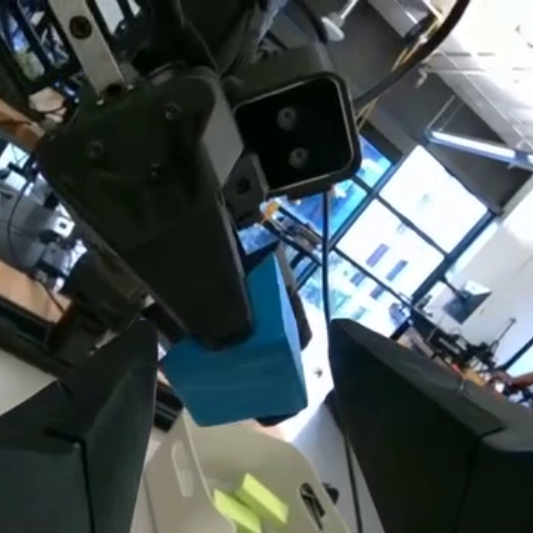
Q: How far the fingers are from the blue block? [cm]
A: 1.1 cm
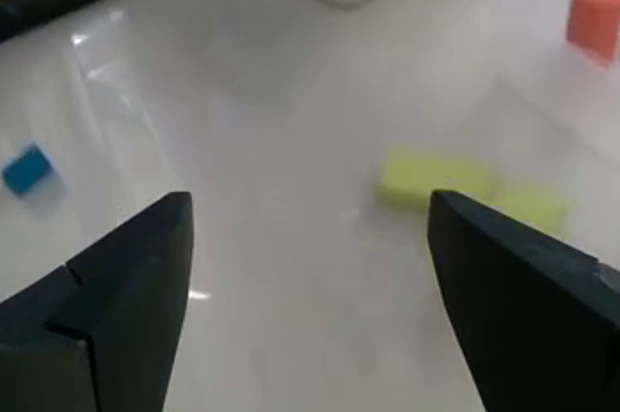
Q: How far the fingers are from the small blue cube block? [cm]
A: 34.5 cm
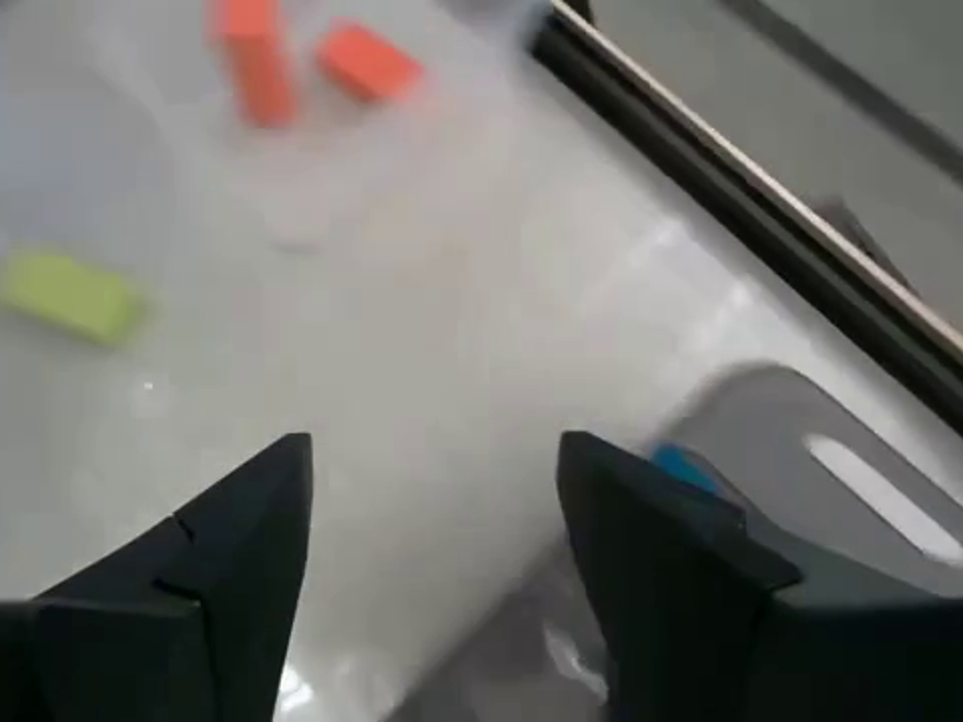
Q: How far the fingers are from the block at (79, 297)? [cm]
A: 25.2 cm
